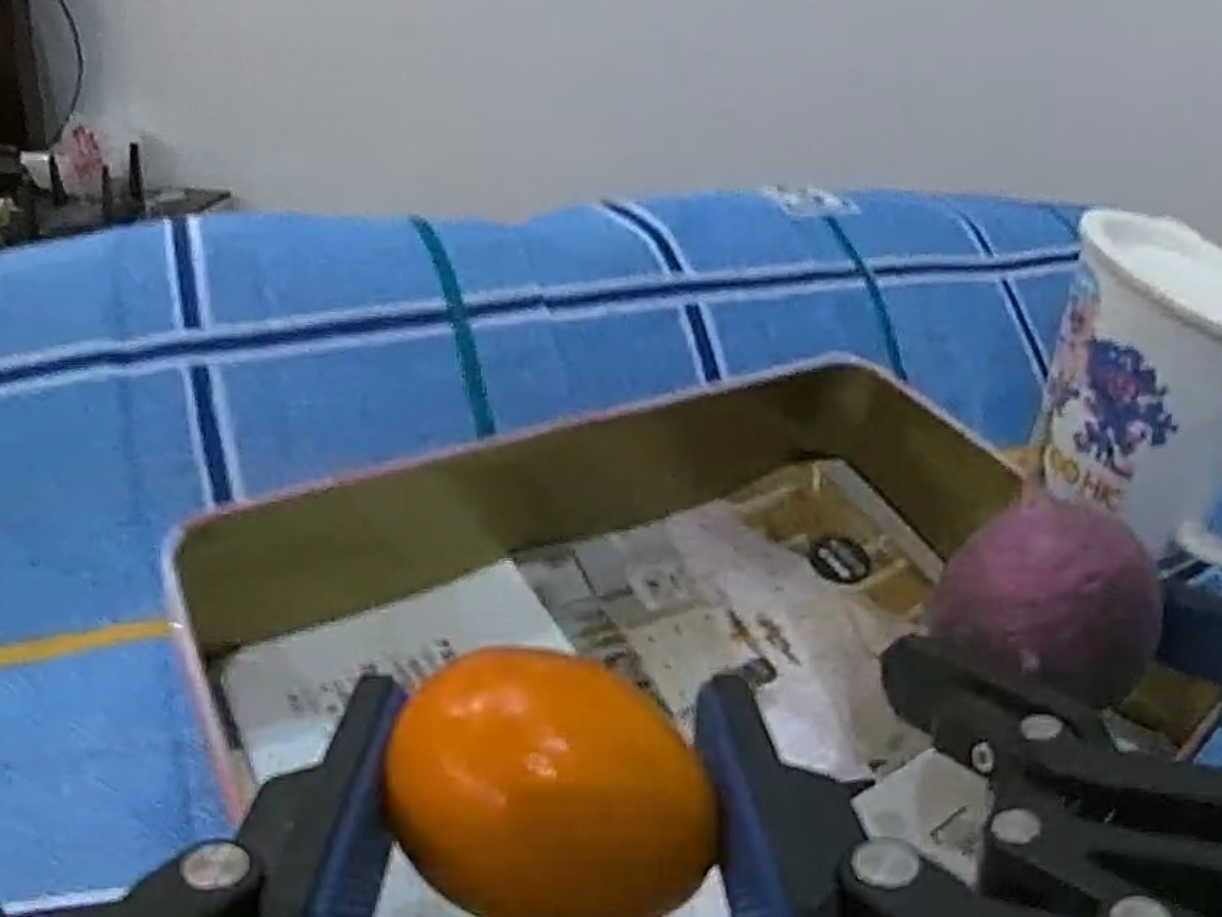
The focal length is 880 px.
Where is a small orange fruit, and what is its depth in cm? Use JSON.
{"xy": [547, 797], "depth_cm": 9.0}
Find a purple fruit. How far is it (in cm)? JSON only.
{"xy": [1056, 597], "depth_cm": 14.1}
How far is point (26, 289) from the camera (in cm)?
22.7
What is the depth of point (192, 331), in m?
0.235
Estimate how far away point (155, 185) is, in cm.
144.3
